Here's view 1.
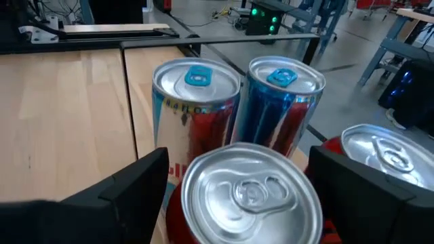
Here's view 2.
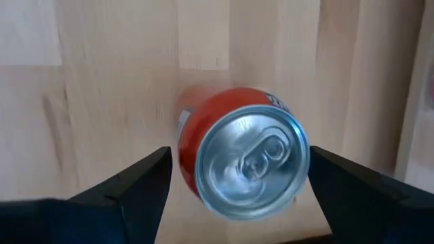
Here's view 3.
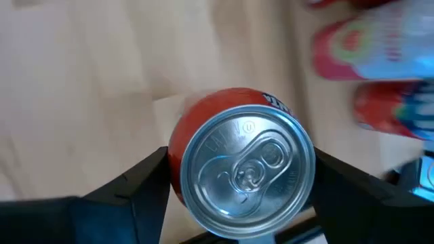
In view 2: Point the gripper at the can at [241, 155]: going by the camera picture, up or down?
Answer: Should be up.
